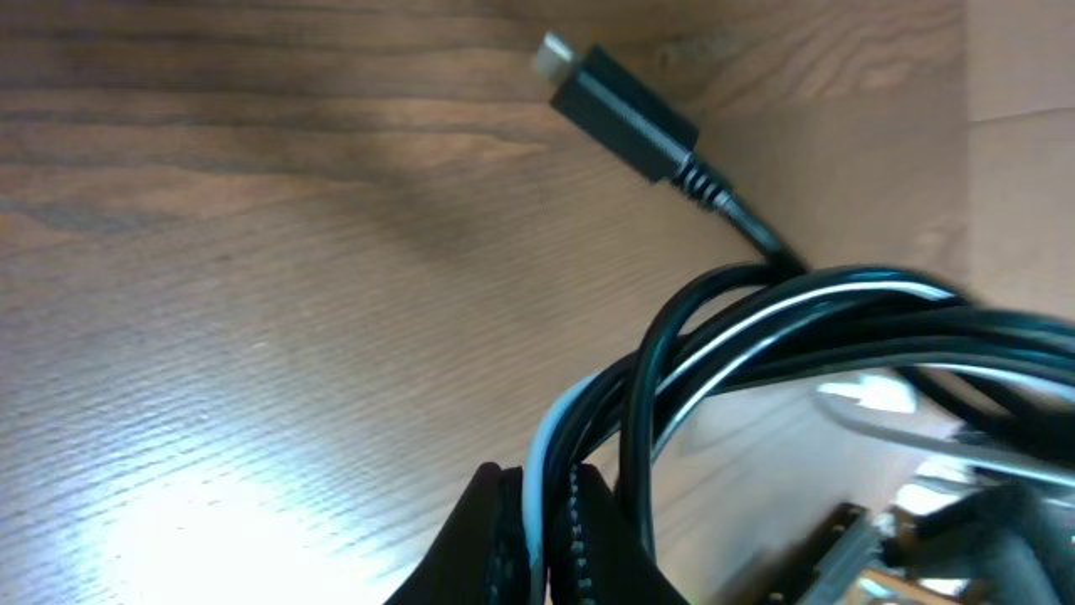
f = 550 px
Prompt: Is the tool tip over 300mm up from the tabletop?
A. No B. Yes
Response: A.

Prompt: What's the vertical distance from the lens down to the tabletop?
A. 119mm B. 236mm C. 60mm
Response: B.

